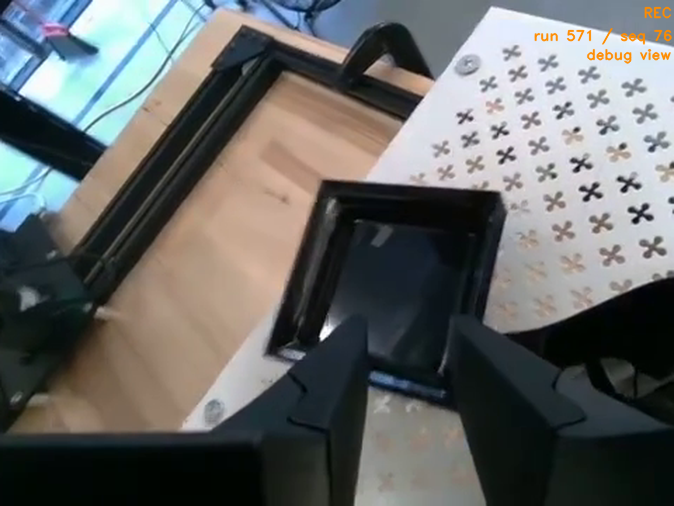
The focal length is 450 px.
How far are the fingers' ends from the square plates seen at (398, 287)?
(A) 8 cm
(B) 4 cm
B
